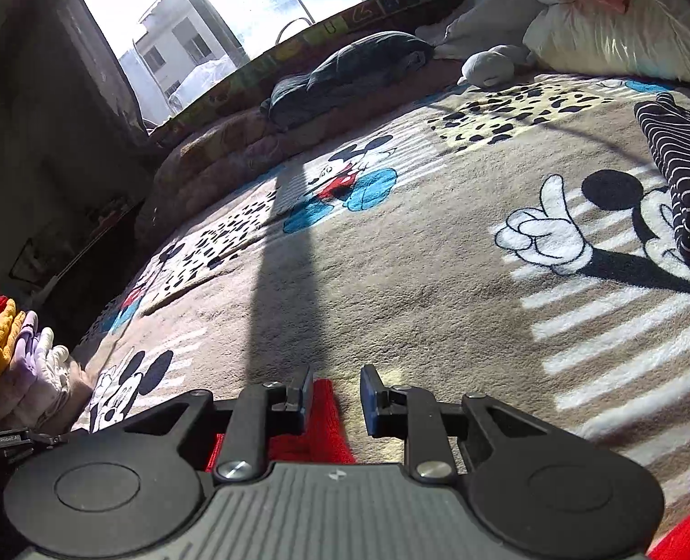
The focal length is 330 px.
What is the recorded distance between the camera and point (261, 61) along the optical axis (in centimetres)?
119.8

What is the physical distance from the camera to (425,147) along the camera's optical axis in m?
0.471

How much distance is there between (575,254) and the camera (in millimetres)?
186

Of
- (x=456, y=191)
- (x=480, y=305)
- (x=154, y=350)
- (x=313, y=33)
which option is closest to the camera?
(x=480, y=305)

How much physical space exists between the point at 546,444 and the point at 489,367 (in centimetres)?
11.6

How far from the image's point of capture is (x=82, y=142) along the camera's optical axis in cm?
138.8

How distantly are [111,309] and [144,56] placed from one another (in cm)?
132.8

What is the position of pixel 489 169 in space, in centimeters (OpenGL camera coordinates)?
(15.4, 11.8, -32.6)

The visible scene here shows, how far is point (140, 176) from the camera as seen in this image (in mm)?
1545

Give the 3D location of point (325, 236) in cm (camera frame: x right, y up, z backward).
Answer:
(-2.3, 5.0, -39.1)

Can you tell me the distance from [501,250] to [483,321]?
67mm

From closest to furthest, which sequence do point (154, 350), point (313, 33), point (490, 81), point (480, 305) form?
point (480, 305) → point (154, 350) → point (490, 81) → point (313, 33)

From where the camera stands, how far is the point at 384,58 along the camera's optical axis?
0.859 metres

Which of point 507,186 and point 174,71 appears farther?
point 174,71

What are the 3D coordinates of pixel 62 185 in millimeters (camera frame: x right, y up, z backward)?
(-1759, 615, -1512)

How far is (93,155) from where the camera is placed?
1.444 m

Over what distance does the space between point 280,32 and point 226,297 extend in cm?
134.3

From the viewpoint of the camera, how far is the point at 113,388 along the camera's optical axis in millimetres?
387

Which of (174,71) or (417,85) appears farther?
(174,71)

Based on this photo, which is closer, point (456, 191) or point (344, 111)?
point (456, 191)

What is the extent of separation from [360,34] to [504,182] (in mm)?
1233

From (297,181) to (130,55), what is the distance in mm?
1425

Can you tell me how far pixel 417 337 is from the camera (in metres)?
0.209
